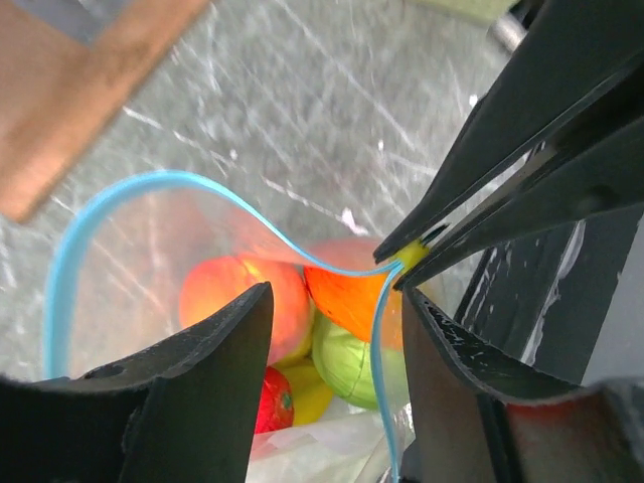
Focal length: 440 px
Operator: Measure the surface at 78,32 to the surface at 359,38, straight line.
Robot: 0.278 metres
Operator: Measure how far the surface at 81,183 and the surface at 443,155 are from each other.
Robot: 0.347 metres
Operator: Depth-wise, which is further back, the surface at 614,256 or the surface at 78,32?
Robot: The surface at 78,32
Operator: If I'm looking through this camera, how far away is the surface at 250,85?
Robot: 0.441 metres
Operator: I need to know if the surface at 81,183 is closer than 0.24 metres to the camera. True or false?
Robot: False
Operator: Is the surface at 623,28 nearer to the point the photo was taken from than the surface at 359,38? True or false?
Robot: True
